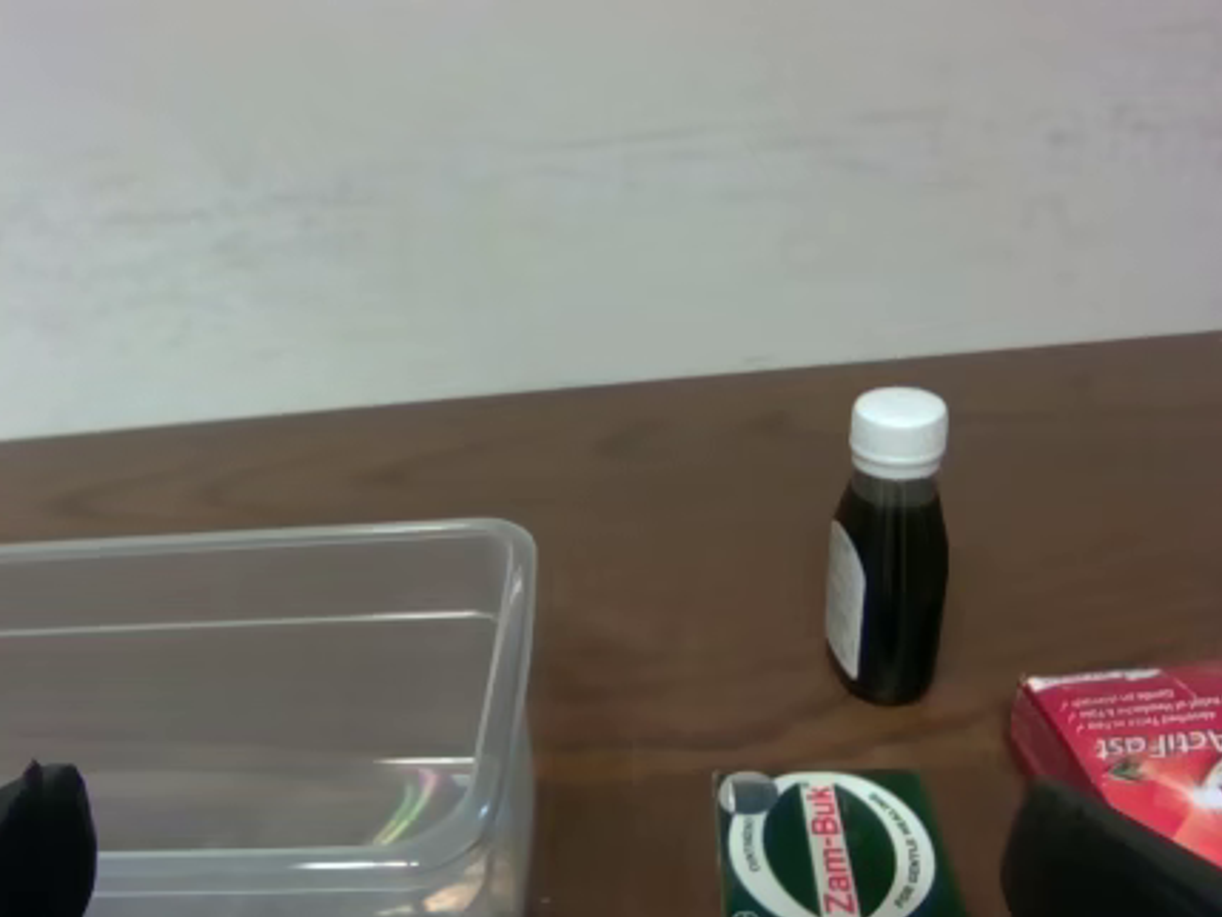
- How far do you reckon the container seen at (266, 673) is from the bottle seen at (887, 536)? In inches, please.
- 8.7 inches
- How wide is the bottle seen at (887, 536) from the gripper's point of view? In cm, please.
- 3.8 centimetres
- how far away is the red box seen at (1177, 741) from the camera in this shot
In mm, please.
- 266 millimetres
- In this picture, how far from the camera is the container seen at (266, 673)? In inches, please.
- 13.1 inches
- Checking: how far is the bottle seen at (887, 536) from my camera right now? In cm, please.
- 30.6 centimetres
